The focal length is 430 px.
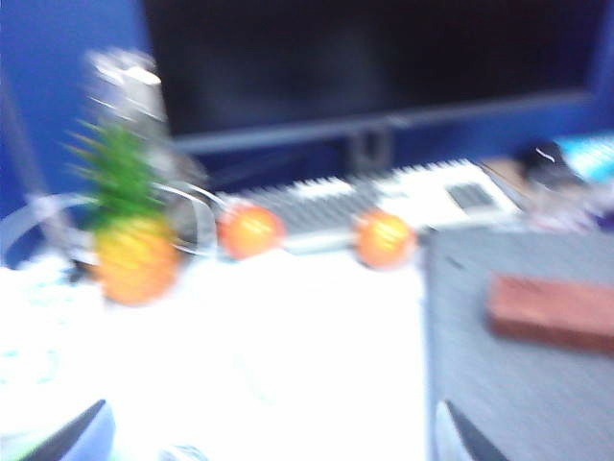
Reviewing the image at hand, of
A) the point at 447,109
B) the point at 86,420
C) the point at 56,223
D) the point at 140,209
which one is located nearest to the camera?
the point at 86,420

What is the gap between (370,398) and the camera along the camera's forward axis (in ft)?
1.330

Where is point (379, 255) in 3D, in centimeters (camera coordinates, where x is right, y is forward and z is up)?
(8.3, 56.0, -3.1)

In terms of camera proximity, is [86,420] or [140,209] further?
[140,209]

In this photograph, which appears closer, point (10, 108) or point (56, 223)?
point (10, 108)

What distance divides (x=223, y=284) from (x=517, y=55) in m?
0.492

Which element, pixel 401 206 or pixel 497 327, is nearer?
pixel 497 327

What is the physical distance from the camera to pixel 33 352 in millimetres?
442

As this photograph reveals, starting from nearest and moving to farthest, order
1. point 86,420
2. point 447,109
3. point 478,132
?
point 86,420, point 447,109, point 478,132

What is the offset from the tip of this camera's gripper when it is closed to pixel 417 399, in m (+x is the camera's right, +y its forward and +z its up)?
(0.104, 0.308, -0.116)

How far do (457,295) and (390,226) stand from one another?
123 mm

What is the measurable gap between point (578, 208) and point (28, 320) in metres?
0.710

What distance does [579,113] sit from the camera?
2.666ft

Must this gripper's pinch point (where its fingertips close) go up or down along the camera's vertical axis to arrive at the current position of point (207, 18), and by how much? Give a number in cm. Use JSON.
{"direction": "up", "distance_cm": 27.0}

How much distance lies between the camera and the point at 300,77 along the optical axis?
0.536m

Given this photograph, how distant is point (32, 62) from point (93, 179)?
0.807ft

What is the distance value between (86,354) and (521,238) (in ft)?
1.734

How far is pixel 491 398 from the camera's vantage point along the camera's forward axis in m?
0.372

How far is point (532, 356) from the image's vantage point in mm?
406

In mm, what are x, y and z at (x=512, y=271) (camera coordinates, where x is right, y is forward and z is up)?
(228, 506, -46)

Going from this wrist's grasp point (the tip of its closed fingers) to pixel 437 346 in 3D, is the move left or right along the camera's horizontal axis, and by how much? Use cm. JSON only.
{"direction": "right", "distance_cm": 12.8}

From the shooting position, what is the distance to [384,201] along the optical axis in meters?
0.665

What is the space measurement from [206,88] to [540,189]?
1.655 feet

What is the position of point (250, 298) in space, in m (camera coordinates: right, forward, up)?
(-0.070, 0.474, -0.072)

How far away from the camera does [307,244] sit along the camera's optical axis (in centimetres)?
61.0

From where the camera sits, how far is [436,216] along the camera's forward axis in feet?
2.079

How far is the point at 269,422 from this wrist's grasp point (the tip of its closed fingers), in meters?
0.324
